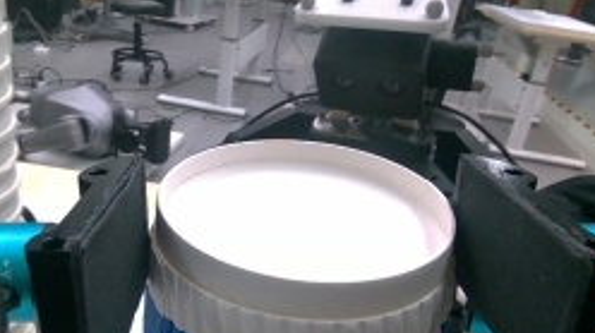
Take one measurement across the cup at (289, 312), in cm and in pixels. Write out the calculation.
Real span ~ 5.3 cm
Endpoints: (148, 302), (445, 323)
Span in the image = sqrt((445 - 148)**2 + (323 - 302)**2) = 298 px
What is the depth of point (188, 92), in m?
3.100
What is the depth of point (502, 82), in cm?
302.1
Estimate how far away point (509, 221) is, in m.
0.086
